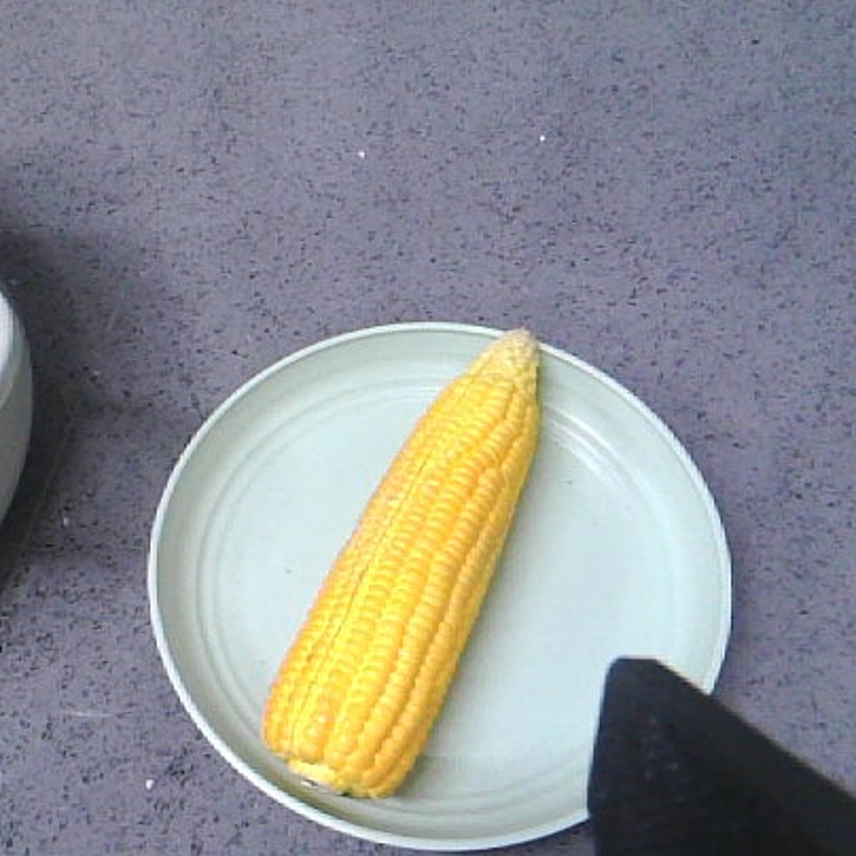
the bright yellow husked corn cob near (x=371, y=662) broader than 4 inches No.
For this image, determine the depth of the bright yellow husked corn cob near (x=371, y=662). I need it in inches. 12.9
